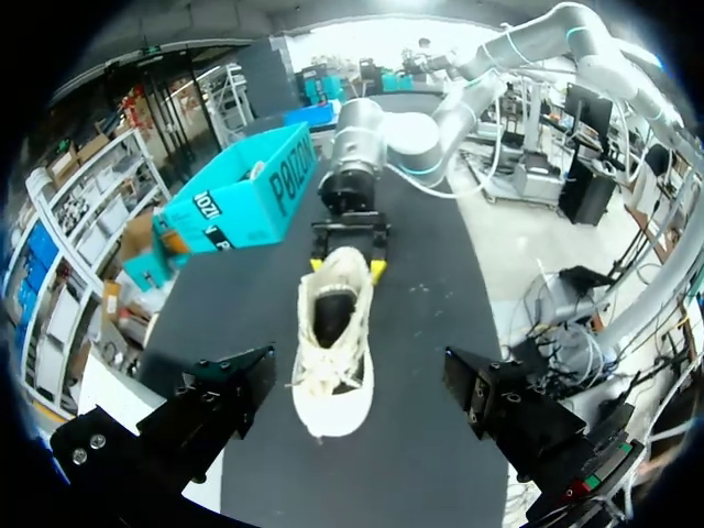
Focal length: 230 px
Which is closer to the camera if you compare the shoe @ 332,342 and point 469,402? Point 469,402
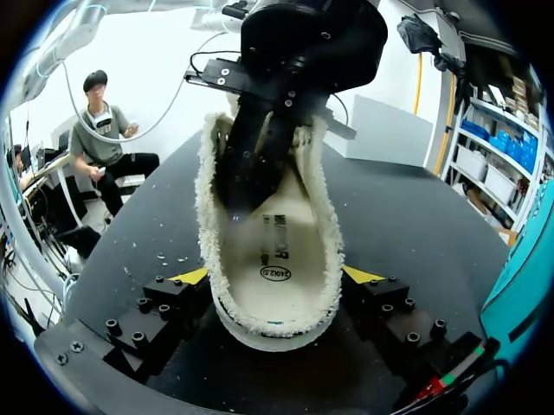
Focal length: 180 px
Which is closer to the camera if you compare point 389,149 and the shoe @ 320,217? The shoe @ 320,217
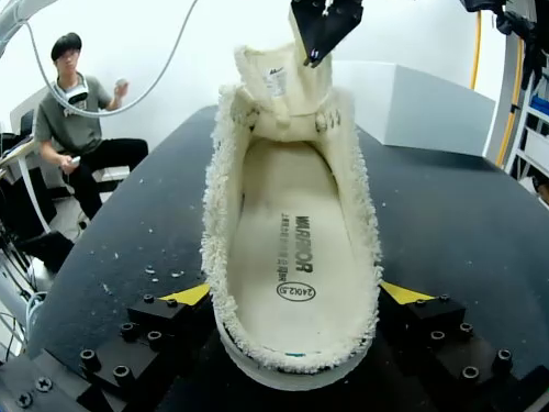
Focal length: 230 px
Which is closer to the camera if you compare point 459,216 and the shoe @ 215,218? The shoe @ 215,218
